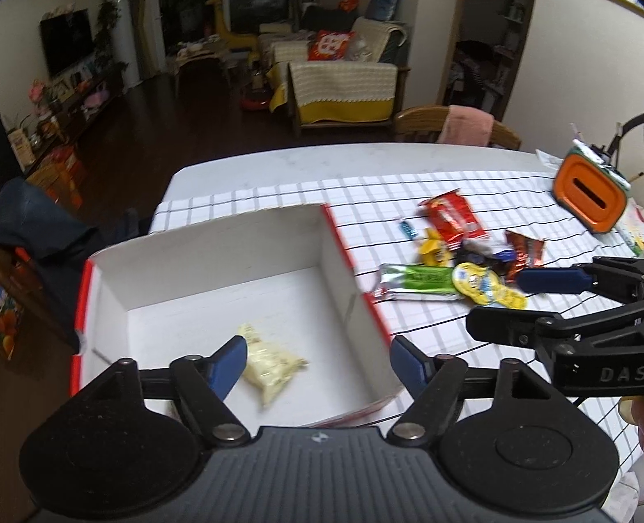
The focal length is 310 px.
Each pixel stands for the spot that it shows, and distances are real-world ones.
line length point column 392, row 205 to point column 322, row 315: 0.242 meters
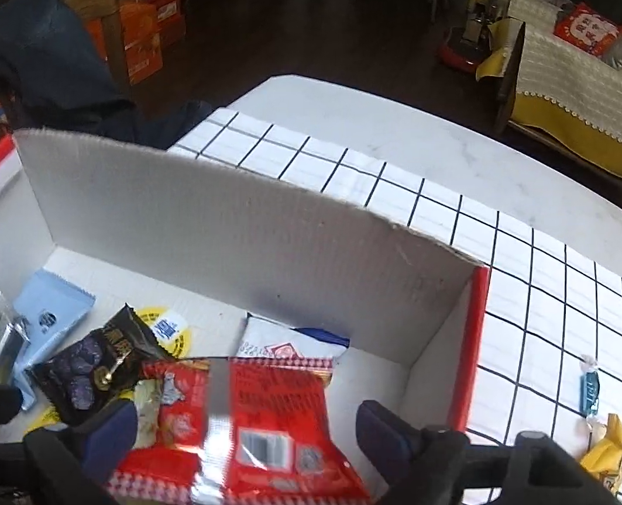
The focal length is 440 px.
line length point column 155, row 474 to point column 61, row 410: 0.098 meters
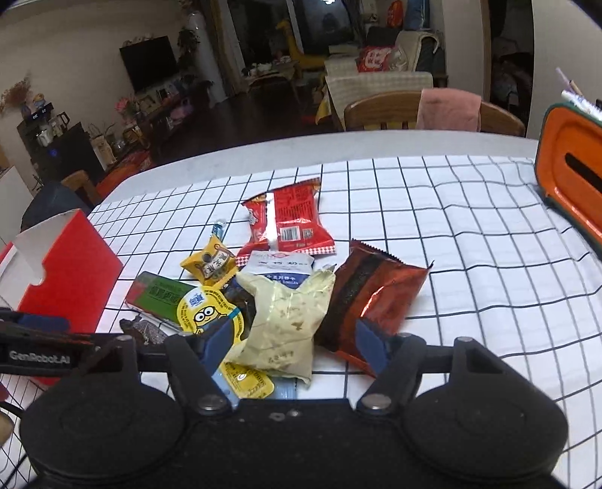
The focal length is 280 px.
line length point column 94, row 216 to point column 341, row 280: 0.556 meters
